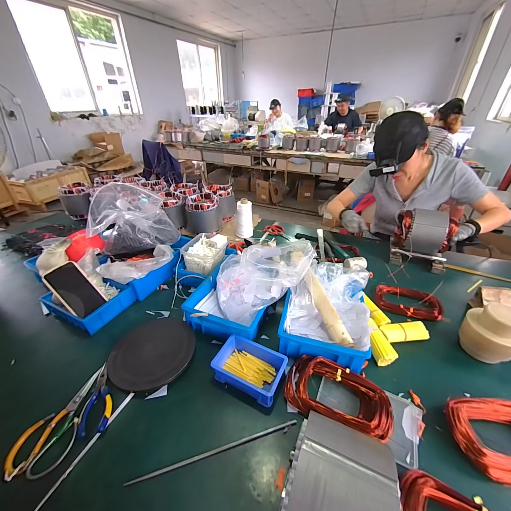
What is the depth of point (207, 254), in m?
0.79
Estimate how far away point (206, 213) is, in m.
1.03
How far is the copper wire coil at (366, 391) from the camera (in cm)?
48.7
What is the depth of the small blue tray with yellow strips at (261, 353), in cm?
53.2
